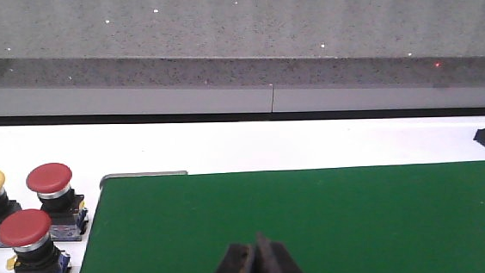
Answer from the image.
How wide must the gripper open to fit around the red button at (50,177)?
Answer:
approximately 3.7 centimetres
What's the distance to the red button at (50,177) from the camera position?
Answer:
approximately 37.8 centimetres
